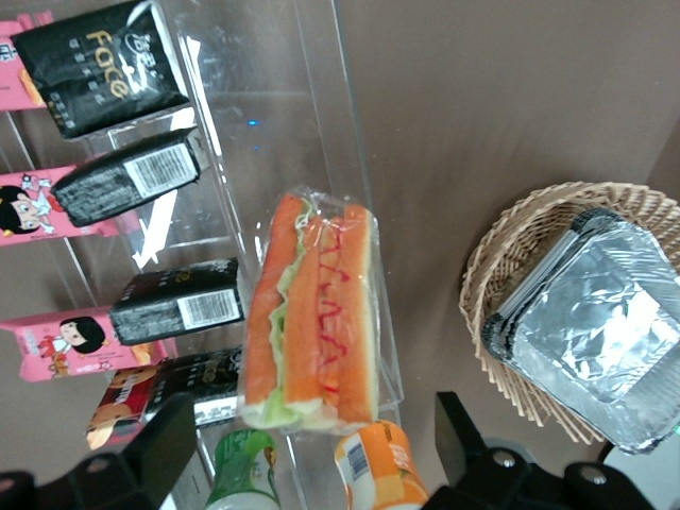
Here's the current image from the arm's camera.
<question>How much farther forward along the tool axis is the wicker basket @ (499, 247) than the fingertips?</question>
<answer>7.8 inches</answer>
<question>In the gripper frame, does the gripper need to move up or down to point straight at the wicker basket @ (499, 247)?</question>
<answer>up</answer>
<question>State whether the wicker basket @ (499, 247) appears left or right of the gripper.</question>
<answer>right</answer>
